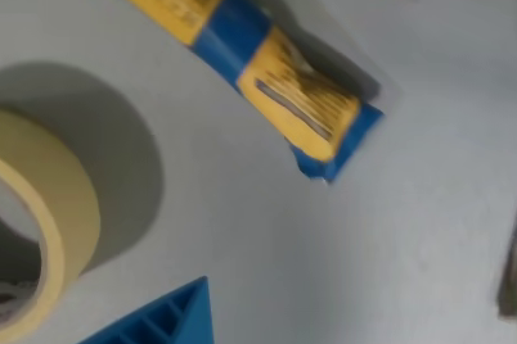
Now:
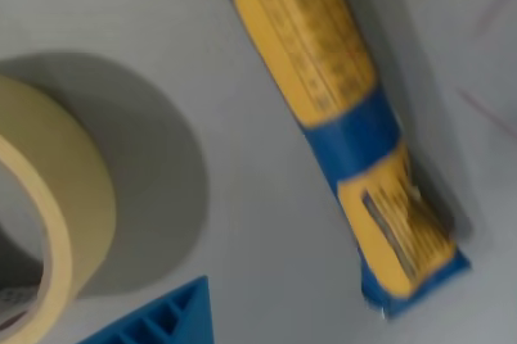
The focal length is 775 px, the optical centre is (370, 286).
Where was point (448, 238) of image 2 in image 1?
[349, 96]
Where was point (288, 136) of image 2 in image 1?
[191, 66]
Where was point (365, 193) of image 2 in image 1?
[257, 80]
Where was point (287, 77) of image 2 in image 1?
[156, 10]
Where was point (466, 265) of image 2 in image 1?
[379, 115]
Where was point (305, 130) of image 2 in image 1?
[190, 47]
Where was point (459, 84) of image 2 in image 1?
out of view
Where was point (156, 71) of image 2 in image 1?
[73, 56]
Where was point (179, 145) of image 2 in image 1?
[116, 109]
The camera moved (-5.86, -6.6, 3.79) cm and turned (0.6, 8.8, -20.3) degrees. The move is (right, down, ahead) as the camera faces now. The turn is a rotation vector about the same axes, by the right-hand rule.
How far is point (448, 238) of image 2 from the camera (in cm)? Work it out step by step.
Same point in image 1: (349, 96)
Lens distortion: small
Without the rotation = (349, 96) rotated by (-0.6, -8.8, 20.3) degrees = (298, 86)
Disparity in y = 86 - 238 = -152 px
Pixels from centre = 86 - 286 = -200 px
Depth = (focal length · move down - pixels from centre · move ahead) / disparity = (775 · (-6.6) - (-200) · 3.79) / (-152) = (-5115 - (-758)) / (-152) = -4357 / (-152) = 28.7 cm
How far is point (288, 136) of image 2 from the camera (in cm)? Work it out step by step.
Same point in image 1: (191, 66)
Lens distortion: small
Without the rotation = (191, 66) rotated by (-0.6, -8.8, 20.3) degrees = (155, -6)
Disparity in y = -6 - 136 = -142 px
Pixels from centre = -6 - 286 = -292 px
Depth = (focal length · move down - pixels from centre · move ahead) / disparity = (775 · (-6.6) - (-292) · 3.79) / (-142) = (-5115 - (-1106.68)) / (-142) = -4008.32 / (-142) = 28.2 cm
